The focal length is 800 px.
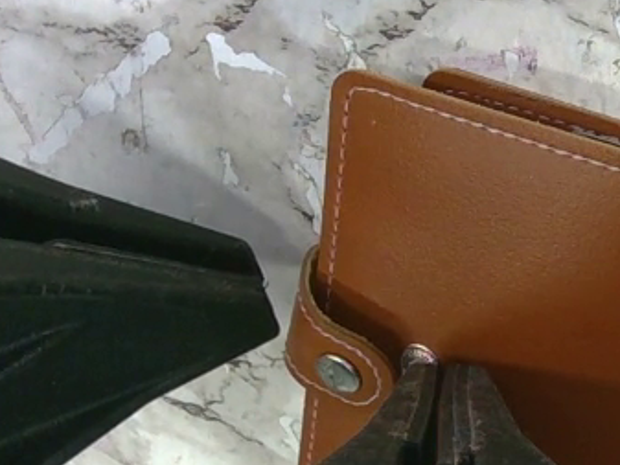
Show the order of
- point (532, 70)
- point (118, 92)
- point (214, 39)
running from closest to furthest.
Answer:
point (532, 70) < point (214, 39) < point (118, 92)

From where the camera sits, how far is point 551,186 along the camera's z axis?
0.125m

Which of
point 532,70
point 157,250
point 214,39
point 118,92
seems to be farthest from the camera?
point 118,92

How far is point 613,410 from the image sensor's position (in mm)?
130

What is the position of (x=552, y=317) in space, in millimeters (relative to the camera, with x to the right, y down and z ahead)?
(41, 14, 131)

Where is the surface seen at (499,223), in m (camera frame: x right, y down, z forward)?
(0.032, -0.002, 0.132)

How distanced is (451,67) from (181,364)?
0.078 m

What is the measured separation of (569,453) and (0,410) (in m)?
0.102

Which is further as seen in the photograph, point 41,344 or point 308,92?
point 308,92

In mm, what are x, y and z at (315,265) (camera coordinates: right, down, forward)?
(2, 7, 160)

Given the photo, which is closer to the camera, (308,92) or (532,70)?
(532,70)

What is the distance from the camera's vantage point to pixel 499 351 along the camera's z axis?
0.139 metres

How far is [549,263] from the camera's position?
129mm

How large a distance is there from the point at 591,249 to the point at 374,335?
48mm

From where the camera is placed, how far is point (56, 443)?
0.521ft

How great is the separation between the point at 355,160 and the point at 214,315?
0.134 ft

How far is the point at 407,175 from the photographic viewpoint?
140 millimetres

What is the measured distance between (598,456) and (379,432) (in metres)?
0.053

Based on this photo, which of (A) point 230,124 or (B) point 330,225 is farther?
(A) point 230,124

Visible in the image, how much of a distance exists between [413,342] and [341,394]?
0.019 meters

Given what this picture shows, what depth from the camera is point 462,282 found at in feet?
0.457

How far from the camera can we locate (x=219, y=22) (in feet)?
0.589

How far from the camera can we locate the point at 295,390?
198mm
